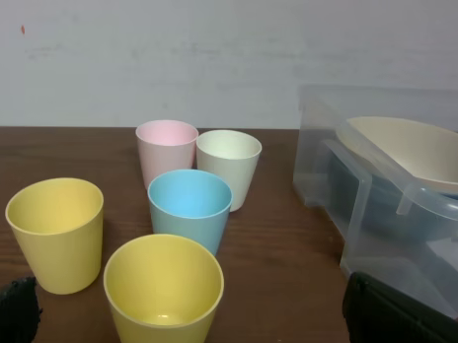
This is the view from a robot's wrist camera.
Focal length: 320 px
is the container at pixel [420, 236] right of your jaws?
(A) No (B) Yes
B
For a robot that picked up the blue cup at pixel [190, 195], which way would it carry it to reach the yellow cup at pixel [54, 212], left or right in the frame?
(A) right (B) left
B
